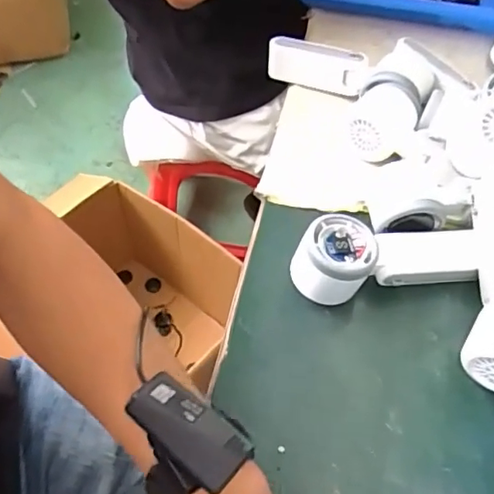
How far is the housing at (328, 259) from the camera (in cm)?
43.9
